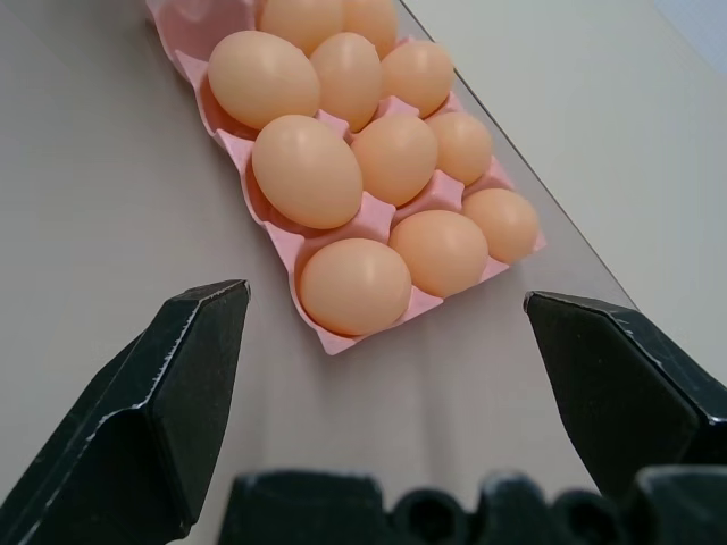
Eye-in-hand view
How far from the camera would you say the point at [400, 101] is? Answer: 225 mm
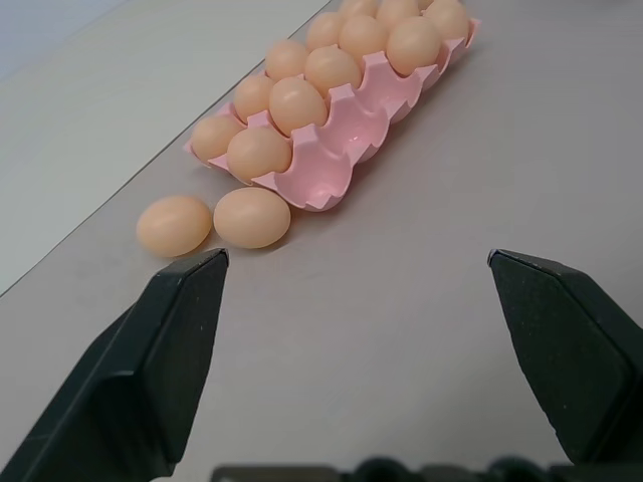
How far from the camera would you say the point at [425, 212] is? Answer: 242 mm
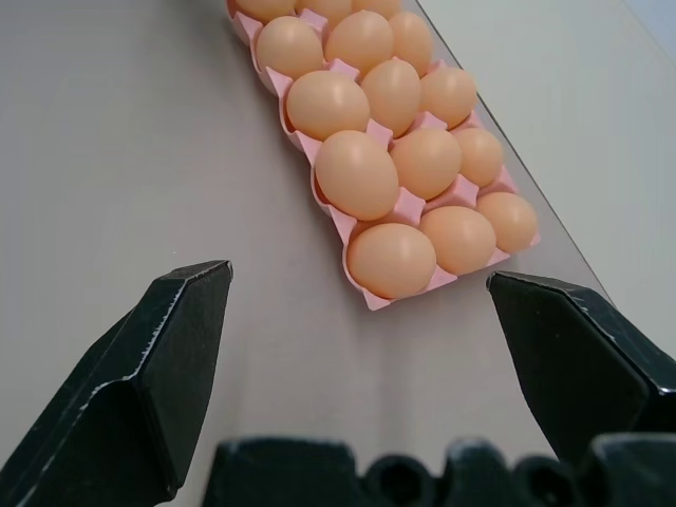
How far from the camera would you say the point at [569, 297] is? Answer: 72 mm
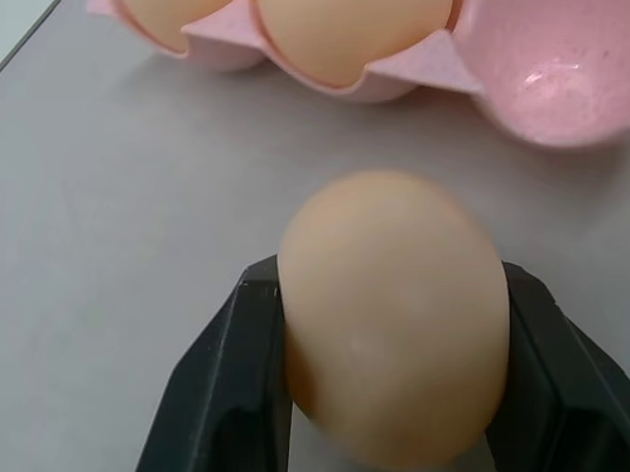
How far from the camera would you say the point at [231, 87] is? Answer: 141 mm
